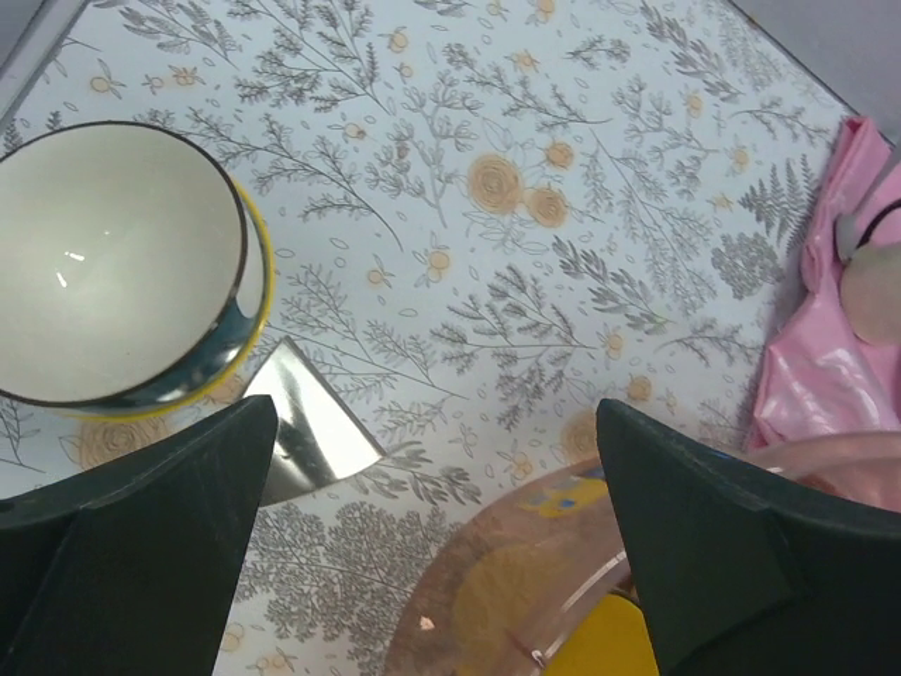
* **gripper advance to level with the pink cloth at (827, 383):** 16.8cm
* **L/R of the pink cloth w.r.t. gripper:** right
